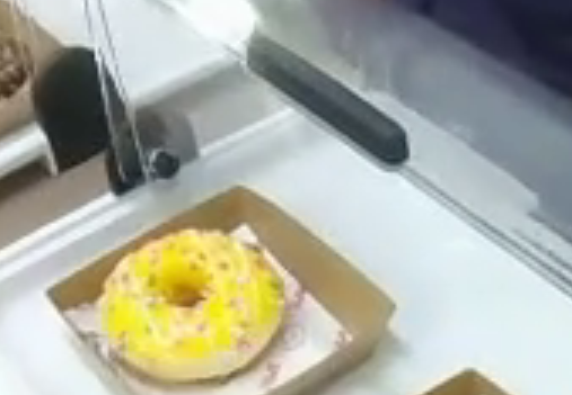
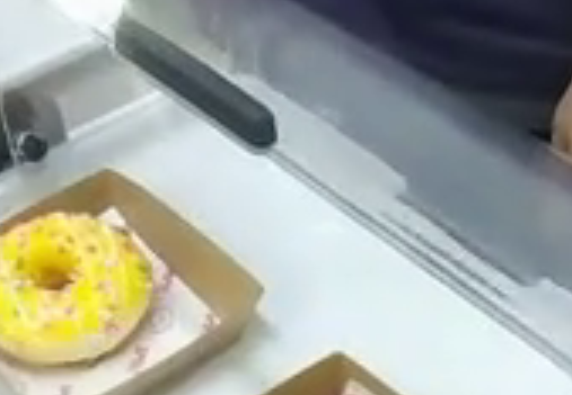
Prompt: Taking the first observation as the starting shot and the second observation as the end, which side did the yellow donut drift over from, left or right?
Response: Right

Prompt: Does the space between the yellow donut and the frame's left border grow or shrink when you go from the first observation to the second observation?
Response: Shrink

